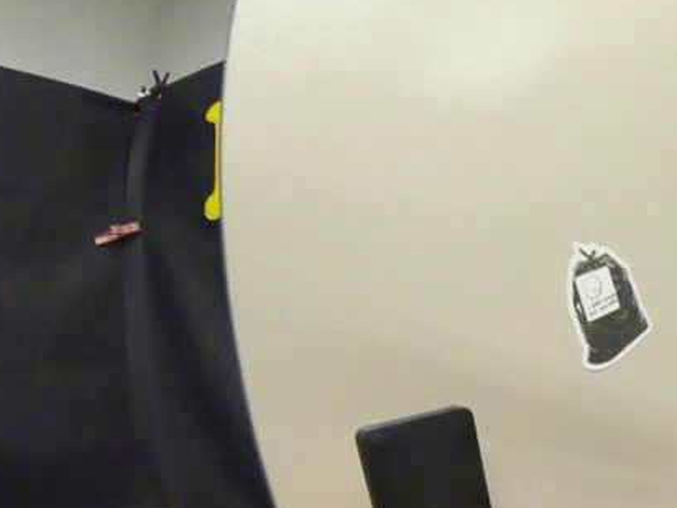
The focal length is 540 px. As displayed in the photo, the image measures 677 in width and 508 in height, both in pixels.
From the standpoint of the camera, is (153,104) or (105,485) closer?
(105,485)

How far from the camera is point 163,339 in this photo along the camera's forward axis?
1.132m

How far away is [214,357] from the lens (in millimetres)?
1066

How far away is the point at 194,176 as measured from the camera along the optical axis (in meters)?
1.145

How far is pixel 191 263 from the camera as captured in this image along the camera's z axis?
1117 millimetres

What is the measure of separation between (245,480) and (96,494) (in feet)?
1.118

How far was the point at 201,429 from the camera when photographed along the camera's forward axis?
106.4 centimetres

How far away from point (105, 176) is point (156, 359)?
1.628ft

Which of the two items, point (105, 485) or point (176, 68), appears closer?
point (105, 485)

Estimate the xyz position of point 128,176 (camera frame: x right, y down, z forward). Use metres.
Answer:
(-0.531, -0.229, 1.252)

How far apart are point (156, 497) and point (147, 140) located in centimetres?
91.2

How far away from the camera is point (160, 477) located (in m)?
1.063

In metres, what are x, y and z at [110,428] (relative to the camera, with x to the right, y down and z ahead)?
(-0.519, 0.376, 1.033)

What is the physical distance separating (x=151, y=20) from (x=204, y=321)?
1112 mm

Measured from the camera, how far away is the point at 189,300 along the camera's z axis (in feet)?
3.635

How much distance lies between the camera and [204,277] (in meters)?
1.096

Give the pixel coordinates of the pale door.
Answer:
(464, 222)
